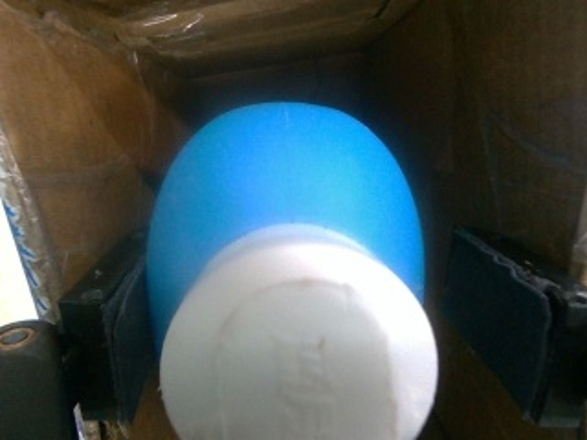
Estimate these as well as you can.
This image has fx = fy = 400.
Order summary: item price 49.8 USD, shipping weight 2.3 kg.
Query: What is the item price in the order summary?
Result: The item price is 49.8 USD.
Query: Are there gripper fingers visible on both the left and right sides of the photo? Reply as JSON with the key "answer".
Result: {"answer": "yes"}
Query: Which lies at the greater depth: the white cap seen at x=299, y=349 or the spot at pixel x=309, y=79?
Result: The spot at pixel x=309, y=79 is the more distant one.
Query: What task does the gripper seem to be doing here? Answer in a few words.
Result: Picking up a bottle
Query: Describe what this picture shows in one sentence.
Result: A blue bottle with a round white lid sits between two black gripper jaws, with brown cardboard box walls around it.
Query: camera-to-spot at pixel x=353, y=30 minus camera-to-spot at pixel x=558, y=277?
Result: Estimated 4 inches.
